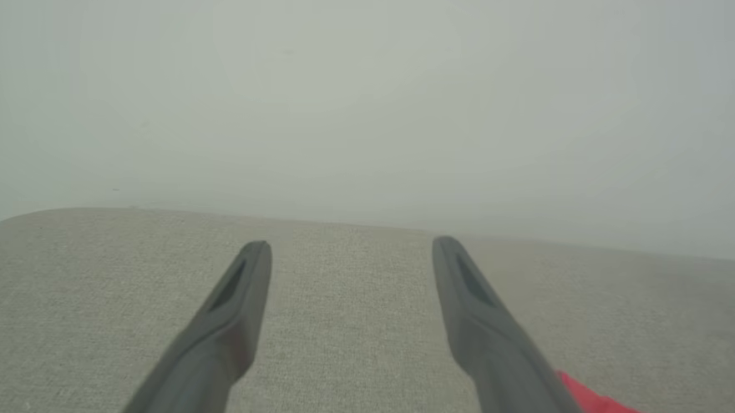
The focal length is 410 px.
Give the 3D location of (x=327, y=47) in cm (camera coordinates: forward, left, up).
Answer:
(55.9, 5.3, 21.4)

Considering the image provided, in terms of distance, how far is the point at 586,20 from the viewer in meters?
0.547

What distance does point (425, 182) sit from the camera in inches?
25.31

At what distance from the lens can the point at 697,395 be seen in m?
0.283

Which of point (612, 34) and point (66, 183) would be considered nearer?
point (612, 34)

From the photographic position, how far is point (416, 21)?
1.789 feet

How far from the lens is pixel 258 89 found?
584mm

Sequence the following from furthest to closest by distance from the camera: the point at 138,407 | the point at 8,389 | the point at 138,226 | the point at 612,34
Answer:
the point at 612,34, the point at 138,226, the point at 8,389, the point at 138,407

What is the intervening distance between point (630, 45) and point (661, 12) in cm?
5.5

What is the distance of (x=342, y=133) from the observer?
610mm

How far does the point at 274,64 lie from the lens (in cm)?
56.9

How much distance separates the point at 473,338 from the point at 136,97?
2.127 ft

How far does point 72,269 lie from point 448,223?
1.655 ft

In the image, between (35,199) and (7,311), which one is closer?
(7,311)

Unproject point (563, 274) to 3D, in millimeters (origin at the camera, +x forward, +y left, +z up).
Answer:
(419, -202, -70)

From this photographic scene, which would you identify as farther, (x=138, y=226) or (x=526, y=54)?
(x=526, y=54)

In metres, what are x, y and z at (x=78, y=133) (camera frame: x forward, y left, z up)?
(0.617, 0.436, 0.110)

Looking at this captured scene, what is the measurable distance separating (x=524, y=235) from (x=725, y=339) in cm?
35.5

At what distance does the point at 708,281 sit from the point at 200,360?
55.1 centimetres

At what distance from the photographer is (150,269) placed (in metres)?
0.360

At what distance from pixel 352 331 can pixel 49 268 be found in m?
0.271

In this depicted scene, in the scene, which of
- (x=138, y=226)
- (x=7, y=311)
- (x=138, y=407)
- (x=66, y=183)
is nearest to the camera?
(x=138, y=407)

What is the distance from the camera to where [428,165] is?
24.84 inches
